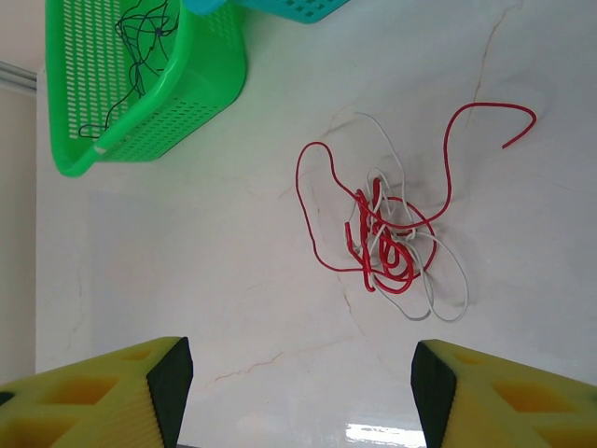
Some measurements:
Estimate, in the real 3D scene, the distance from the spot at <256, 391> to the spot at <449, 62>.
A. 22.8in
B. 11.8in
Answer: B. 11.8in
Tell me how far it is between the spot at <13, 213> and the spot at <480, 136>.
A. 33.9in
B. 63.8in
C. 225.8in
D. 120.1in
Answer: A. 33.9in
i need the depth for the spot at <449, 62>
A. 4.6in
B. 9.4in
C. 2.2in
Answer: B. 9.4in
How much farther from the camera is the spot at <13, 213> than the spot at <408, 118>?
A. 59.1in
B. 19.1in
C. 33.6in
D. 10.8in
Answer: B. 19.1in
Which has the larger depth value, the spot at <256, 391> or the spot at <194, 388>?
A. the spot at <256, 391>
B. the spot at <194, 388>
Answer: B. the spot at <194, 388>
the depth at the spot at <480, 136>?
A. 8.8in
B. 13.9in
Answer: A. 8.8in
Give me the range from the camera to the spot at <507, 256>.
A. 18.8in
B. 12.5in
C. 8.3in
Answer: C. 8.3in
